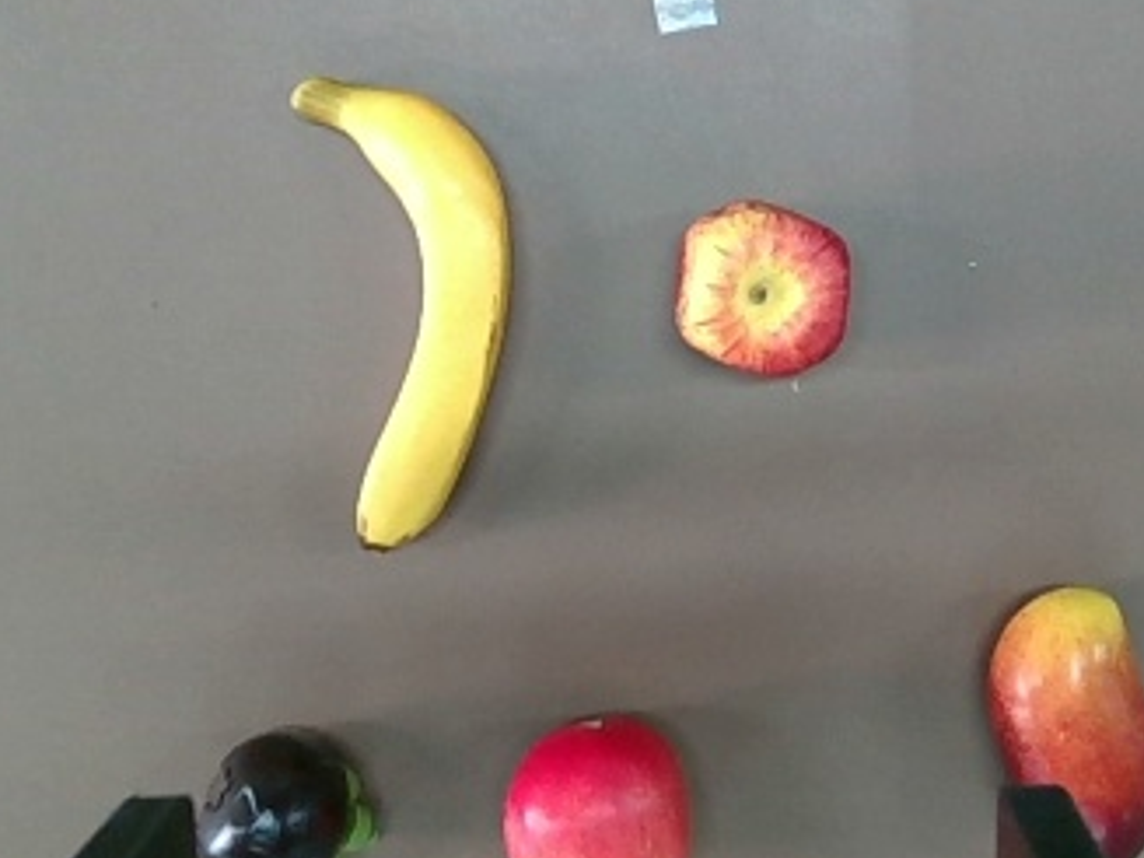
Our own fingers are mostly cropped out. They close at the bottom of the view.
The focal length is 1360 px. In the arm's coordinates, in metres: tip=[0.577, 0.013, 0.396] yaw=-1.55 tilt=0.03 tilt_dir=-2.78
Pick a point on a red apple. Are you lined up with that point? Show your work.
Red apple: at (760, 285)
Where the gripper would land: (661, 350)
Offset right in the image ~ 0.039 m
Offset up in the image ~ 0.032 m
Image right, in the arm's axes = (cos(yaw), sin(yaw)) = (cos(-1.55), sin(-1.55)) = (0.021, -1.000)
Image up, in the arm's axes = (-sin(yaw), cos(yaw)) = (1.000, 0.021)
Move = offset right * image right + offset up * image up = 0.039 * (0.021, -1.000) + 0.032 * (1.000, 0.021) = (0.033, -0.038) m
New position = tip + move = (0.577, 0.013) + (0.033, -0.038) = (0.610, -0.025) m
Length of the move = sqrt(0.033**2 + (-0.038)**2) = 0.050 m
Lined up (within 0.02 m)? 0.050 >= 0.02, so no
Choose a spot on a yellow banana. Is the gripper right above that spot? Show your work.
Yellow banana: at (428, 309)
Where the gripper would land: (661, 350)
Offset right in the image ~ -0.090 m
Offset up in the image ~ 0.023 m
Image right, in the arm's axes = (cos(yaw), sin(yaw)) = (cos(-1.55), sin(-1.55)) = (0.021, -1.000)
Image up, in the arm's axes = (-sin(yaw), cos(yaw)) = (1.000, 0.021)
Move = offset right * image right + offset up * image up = -0.090 * (0.021, -1.000) + 0.023 * (1.000, 0.021) = (0.021, 0.090) m
New position = tip + move = (0.577, 0.013) + (0.021, 0.090) = (0.598, 0.103) m
Length of the move = sqrt(0.021**2 + 0.090**2) = 0.092 m
Lined up (within 0.02 m)? 0.092 >= 0.02, so no
